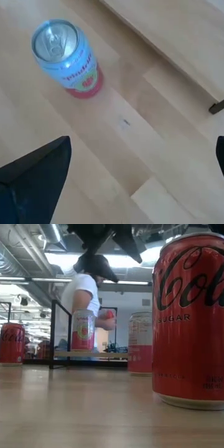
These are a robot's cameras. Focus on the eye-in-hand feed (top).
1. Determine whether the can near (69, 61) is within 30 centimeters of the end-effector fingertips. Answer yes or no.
yes
